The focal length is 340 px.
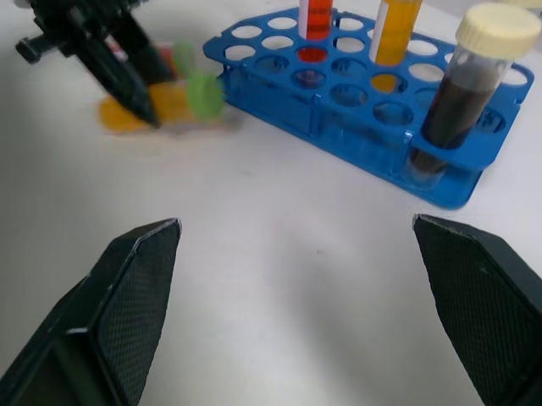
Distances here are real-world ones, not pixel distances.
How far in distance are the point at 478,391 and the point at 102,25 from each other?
25.5 cm

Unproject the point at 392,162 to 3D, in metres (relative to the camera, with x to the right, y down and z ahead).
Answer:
(0.097, -0.029, 0.253)

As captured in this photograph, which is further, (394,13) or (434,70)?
(434,70)

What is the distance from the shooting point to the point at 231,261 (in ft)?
0.702

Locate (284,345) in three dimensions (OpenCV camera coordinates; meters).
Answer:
(0.011, 0.079, 0.183)

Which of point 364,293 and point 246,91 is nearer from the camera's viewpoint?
point 364,293

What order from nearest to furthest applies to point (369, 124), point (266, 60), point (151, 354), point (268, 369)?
point (151, 354) < point (268, 369) < point (369, 124) < point (266, 60)

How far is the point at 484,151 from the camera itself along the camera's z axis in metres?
0.214

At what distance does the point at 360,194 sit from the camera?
0.811 feet

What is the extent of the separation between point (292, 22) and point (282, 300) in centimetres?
28.6

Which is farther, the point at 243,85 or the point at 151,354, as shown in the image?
the point at 243,85

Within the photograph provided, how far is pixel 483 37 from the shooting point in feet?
0.534

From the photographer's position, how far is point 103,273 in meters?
0.065

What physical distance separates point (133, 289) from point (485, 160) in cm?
22.5

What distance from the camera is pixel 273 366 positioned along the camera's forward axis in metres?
0.176

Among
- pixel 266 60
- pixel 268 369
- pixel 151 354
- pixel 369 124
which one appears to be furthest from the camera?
pixel 266 60

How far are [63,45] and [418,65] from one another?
27.6 cm

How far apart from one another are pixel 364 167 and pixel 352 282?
9.5cm

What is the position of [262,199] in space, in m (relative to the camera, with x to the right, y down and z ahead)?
(-0.001, -0.001, 0.245)

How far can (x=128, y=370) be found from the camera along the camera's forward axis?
64 mm

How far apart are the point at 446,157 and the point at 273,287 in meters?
0.137

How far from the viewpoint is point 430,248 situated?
0.293ft

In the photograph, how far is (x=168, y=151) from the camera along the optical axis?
271 mm
